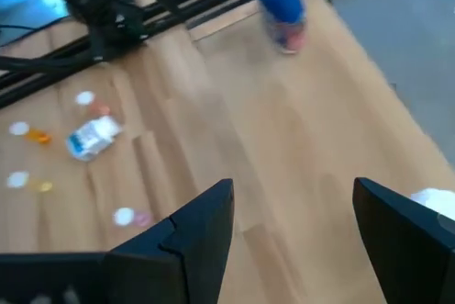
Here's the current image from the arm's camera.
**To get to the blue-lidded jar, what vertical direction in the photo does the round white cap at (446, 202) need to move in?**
Up

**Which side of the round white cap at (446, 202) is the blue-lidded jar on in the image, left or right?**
Left

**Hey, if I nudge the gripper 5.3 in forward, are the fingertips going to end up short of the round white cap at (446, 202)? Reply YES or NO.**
NO

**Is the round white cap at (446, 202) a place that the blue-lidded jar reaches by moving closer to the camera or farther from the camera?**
Closer

